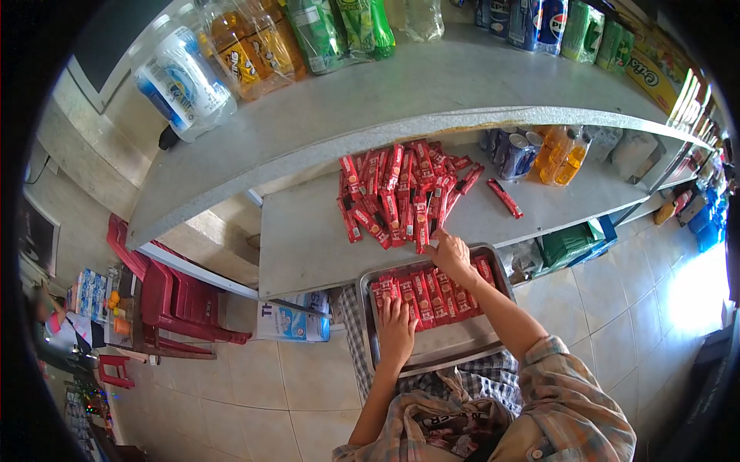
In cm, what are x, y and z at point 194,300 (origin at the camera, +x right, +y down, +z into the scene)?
(-80.3, 22.7, 76.0)

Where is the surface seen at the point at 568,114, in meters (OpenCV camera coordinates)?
(0.214, -0.153, 0.175)

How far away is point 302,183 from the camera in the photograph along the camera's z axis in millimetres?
705

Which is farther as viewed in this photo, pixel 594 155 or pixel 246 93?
pixel 594 155

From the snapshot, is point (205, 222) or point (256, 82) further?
point (205, 222)

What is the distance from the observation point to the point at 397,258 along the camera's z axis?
0.564 meters

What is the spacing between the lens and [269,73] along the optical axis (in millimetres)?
236

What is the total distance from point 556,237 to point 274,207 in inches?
40.91

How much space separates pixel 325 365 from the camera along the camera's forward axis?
101.6 centimetres

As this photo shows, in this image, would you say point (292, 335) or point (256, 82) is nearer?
point (256, 82)

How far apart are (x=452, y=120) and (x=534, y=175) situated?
0.578m

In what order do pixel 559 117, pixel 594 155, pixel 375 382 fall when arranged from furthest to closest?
pixel 594 155 > pixel 375 382 > pixel 559 117

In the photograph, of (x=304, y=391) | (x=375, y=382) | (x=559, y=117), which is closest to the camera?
(x=559, y=117)

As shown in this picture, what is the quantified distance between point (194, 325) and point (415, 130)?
1088mm

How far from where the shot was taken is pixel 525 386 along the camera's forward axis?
27.8cm

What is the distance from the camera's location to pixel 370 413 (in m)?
0.366

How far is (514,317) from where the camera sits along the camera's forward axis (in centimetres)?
33.5

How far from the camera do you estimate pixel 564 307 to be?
0.913m

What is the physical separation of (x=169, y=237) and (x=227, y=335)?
569 mm

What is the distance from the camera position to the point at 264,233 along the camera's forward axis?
2.175 feet

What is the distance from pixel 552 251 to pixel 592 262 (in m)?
0.514

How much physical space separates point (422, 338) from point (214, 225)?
794 millimetres

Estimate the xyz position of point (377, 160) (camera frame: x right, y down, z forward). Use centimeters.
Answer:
(-1.1, -23.1, 60.1)
